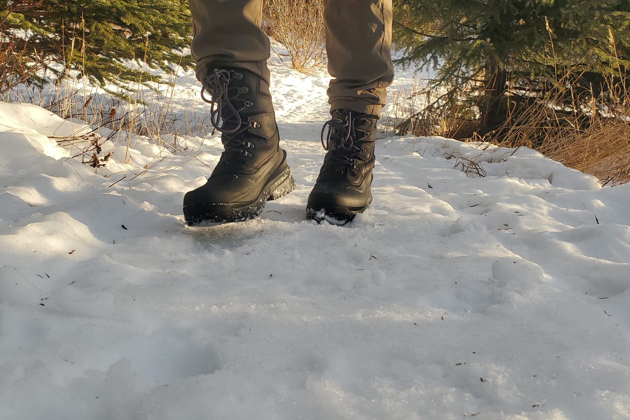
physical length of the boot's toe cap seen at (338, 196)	12 centimetres
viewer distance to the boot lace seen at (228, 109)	98 centimetres
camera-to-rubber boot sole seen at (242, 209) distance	94 centimetres
